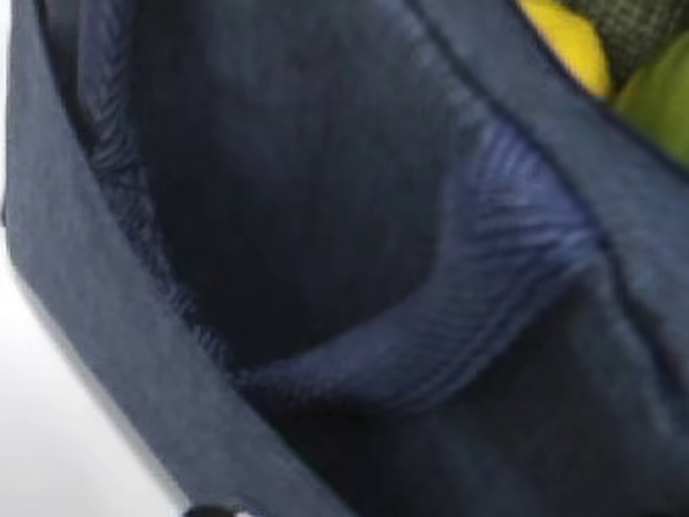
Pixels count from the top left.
closer to camera (the point at (575, 56) vs the point at (663, 209))	point at (663, 209)
direct distance the point at (115, 225)–the point at (667, 513) (centimetres)	12.4
the point at (328, 160) distance from viewpoint (centimetres)	15.4
the point at (158, 362) depth (from camera) (centimetres)	21.8
the point at (653, 309) depth estimate (centimetres)	10.6
the point at (115, 225) depth estimate (centimetres)	19.9
the point at (667, 513) depth estimate (centimetres)	11.1
measured distance the point at (653, 309) to the point at (328, 160) (centimetres)	6.3
